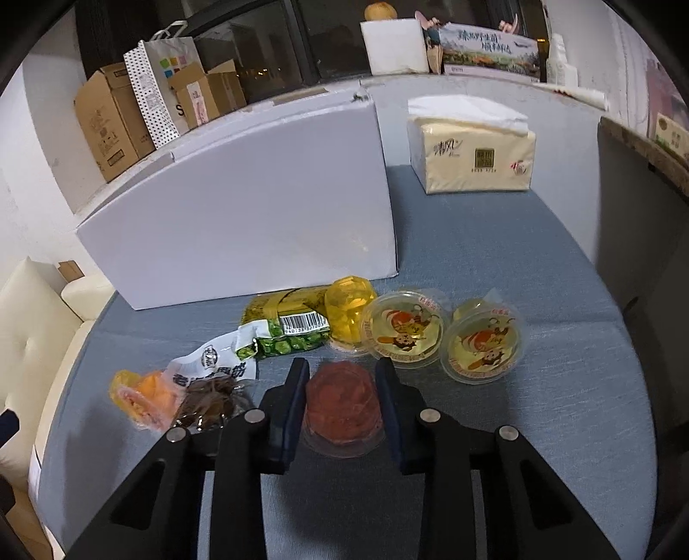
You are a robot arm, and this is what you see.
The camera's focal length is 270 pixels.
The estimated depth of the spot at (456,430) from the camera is 0.066 metres.
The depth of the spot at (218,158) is 0.120 metres.
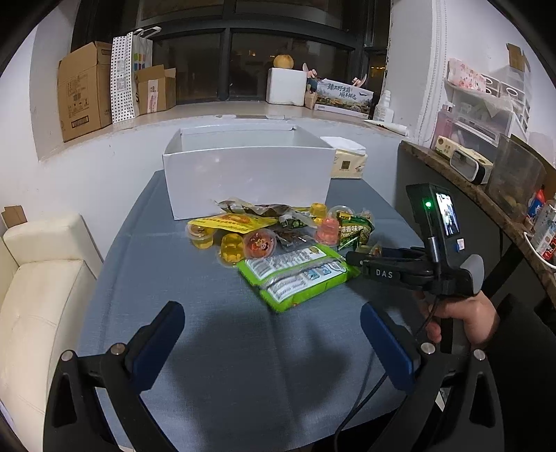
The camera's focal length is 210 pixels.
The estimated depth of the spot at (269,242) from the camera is 0.286 metres.
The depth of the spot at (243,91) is 0.914 metres.
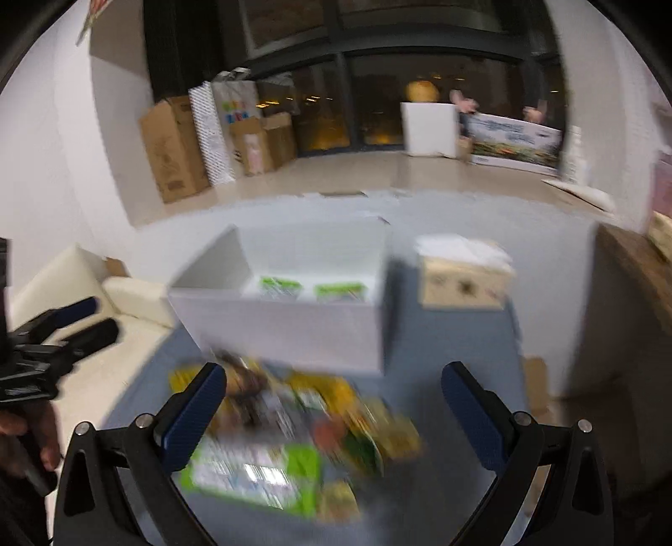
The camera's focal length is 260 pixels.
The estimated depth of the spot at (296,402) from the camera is 0.265 metres.
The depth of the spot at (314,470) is 0.208 metres.
